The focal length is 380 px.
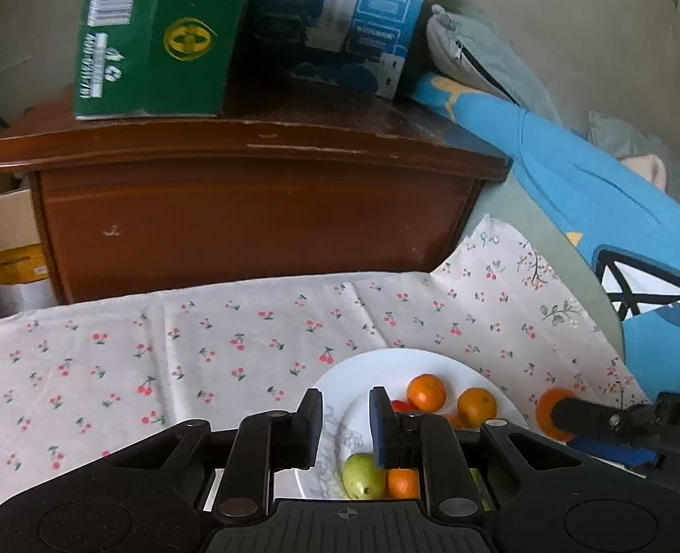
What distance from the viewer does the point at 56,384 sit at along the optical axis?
8.76 inches

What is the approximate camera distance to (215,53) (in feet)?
0.702

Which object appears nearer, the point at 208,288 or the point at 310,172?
the point at 310,172

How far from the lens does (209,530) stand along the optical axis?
0.051 m

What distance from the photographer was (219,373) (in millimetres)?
276

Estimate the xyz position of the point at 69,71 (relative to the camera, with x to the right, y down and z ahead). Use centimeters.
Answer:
(-46.3, -36.4, 44.9)

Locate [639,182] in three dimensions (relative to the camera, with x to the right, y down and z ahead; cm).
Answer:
(26.8, -9.2, 25.2)

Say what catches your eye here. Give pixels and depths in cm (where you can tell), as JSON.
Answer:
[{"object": "red tomato", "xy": [402, 405]}, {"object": "cardboard box", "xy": [6, 235]}, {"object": "blue carton", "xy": [338, 24], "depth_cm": 42.6}, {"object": "brown wooden cabinet", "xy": [248, 200], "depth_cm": 30.9}, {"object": "blue cushion", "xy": [615, 240], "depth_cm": 27.1}, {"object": "green carton", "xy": [152, 38], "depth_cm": 19.0}]

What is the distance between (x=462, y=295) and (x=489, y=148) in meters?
0.173

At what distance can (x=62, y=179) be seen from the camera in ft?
0.744

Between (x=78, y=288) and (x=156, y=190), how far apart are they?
126mm

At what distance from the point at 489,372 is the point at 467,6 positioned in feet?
2.030

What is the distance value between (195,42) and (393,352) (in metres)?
0.290

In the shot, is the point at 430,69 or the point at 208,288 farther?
the point at 430,69

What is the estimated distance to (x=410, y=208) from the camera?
38.5cm

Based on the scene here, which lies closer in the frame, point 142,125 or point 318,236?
point 142,125

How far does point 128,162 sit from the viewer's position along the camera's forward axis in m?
0.243

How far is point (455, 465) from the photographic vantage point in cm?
7.1
